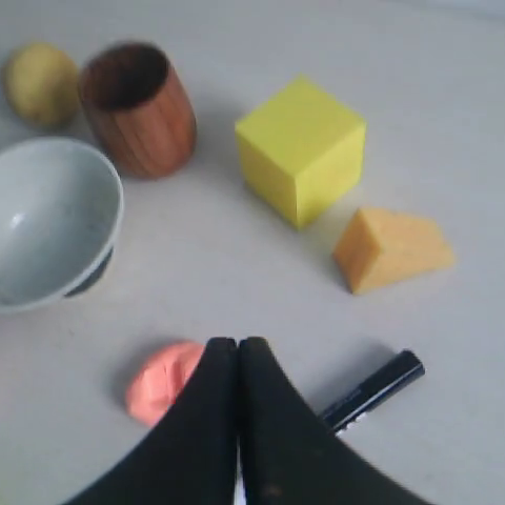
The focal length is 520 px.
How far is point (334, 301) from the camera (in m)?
0.34
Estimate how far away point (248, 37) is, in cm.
47.0
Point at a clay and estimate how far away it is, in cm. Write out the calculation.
Location: (162, 380)
Endpoints: (135, 417), (188, 341)
Size in the image = sqrt((188 - 135)^2 + (417 - 341)^2) = 93 px
True size ≈ 5.4 cm
Distance = focal length * true size / size in the image = 520 * 5.4 / 93 = 30.2 cm
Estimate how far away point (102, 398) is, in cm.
33.0
